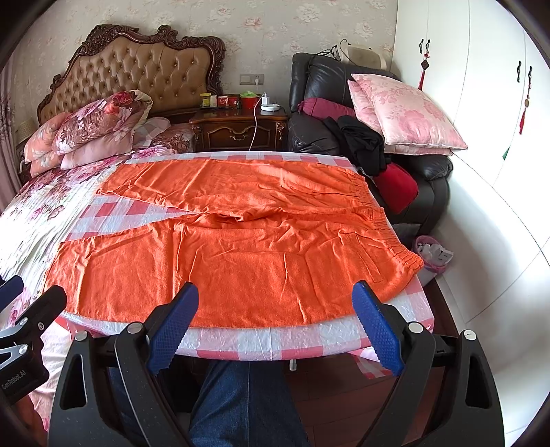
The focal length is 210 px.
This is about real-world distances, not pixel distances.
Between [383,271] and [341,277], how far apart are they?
0.086 meters

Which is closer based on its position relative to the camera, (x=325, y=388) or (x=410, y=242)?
(x=325, y=388)

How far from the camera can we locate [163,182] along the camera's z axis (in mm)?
501

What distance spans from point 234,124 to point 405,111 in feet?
2.914

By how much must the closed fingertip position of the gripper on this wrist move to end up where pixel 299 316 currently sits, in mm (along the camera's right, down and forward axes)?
(31, 88, 156)

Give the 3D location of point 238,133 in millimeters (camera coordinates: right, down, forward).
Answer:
(-223, -542, 1110)

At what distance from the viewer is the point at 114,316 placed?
0.238 m

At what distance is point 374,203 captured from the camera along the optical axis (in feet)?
1.611

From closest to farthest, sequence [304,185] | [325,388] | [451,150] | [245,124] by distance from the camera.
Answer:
[304,185] → [325,388] → [451,150] → [245,124]

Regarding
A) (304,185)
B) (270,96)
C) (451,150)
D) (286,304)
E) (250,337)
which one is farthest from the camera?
(270,96)

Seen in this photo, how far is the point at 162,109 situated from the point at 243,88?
24.35 inches

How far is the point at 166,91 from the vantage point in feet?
3.728

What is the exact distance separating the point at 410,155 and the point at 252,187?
2.703ft

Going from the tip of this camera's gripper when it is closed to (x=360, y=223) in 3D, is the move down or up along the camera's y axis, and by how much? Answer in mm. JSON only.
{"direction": "up", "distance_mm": 49}

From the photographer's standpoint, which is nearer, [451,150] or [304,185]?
[304,185]

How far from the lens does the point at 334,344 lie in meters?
0.259

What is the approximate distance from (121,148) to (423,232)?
1754 millimetres

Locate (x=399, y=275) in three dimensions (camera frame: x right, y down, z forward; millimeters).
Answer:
(220, 83, 332)

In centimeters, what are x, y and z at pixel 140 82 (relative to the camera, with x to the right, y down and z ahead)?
(-100.5, -107.8, 104.2)

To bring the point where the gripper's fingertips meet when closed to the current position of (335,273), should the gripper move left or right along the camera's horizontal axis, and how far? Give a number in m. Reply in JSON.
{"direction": "right", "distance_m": 0.095}

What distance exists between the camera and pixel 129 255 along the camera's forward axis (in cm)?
32.0

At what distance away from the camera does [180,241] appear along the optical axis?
358mm

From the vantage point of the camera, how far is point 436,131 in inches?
27.17

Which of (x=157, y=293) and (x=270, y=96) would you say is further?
(x=270, y=96)

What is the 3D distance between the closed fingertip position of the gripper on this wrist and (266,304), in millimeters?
180

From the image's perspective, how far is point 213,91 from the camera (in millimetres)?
1207

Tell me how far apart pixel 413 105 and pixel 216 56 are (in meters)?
1.241
